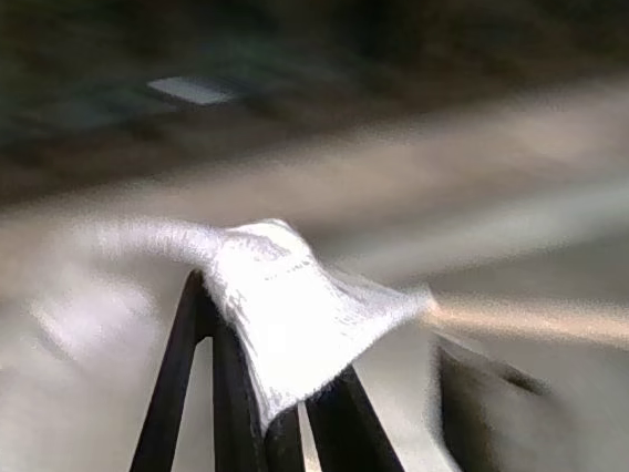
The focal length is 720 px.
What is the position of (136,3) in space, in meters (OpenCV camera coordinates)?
(-0.168, -0.218, 0.683)

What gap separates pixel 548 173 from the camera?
89.4cm

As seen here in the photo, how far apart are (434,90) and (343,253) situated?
0.228 meters

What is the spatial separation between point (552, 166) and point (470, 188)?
0.102 m

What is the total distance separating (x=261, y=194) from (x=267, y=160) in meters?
0.045

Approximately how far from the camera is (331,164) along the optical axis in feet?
2.825

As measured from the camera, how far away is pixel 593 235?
1140 millimetres

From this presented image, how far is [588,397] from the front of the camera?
1.037m

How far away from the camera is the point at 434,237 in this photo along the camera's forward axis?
3.309ft

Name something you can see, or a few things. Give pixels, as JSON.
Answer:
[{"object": "white cloth", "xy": [297, 315]}]

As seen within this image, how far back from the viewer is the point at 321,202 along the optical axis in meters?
0.836

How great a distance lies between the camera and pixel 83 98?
76.1 cm

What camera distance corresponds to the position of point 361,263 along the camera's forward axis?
1.002 meters

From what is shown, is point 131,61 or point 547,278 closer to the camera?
point 131,61

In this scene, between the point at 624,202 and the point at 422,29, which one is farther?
the point at 624,202

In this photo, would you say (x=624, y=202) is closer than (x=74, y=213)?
No

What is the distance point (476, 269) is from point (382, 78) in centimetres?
38.6

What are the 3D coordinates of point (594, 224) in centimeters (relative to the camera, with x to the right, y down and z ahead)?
(38.9, -1.2, 111.8)
